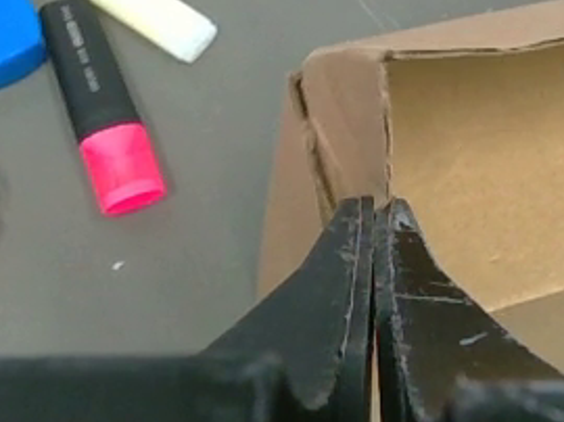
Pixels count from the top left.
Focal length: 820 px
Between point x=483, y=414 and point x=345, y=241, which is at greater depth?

Point x=345, y=241

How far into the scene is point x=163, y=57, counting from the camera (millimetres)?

378 mm

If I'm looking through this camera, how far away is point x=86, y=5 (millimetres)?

373 mm

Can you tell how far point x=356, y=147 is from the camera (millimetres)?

149 mm

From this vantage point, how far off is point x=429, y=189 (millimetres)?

167 mm

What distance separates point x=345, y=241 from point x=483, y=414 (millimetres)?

89 mm

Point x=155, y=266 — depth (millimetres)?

343 mm

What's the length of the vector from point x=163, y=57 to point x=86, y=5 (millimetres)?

42 mm

